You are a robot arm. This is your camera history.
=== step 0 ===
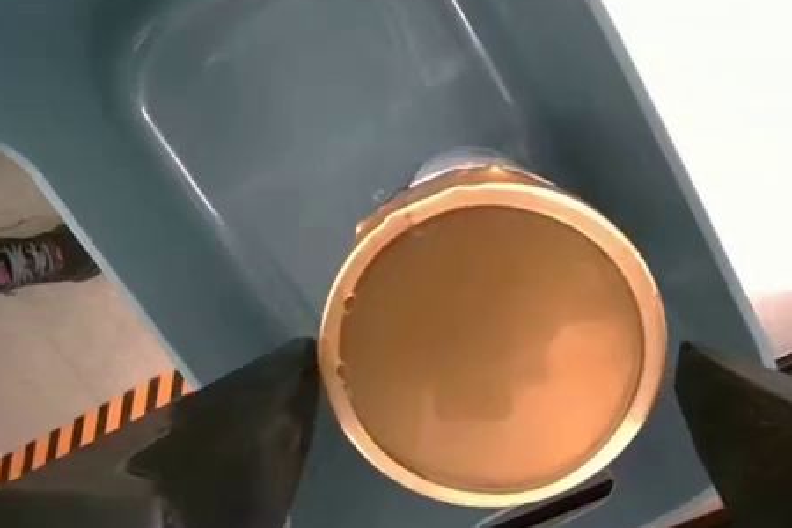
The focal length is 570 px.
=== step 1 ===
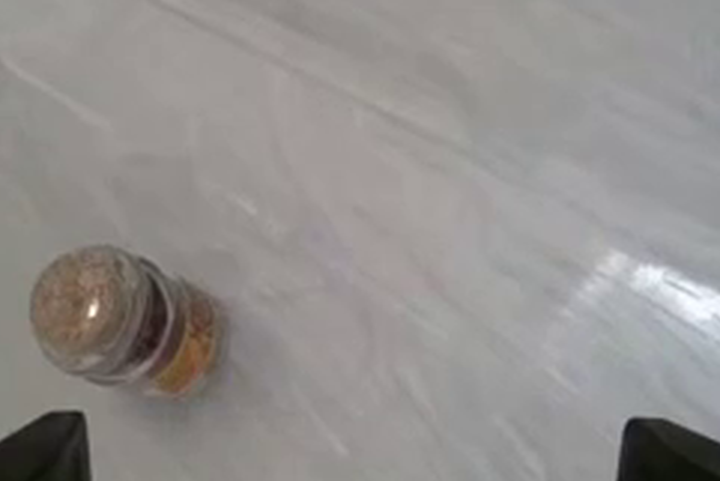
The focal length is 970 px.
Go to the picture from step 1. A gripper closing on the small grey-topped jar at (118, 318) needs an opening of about 1.5 inches.
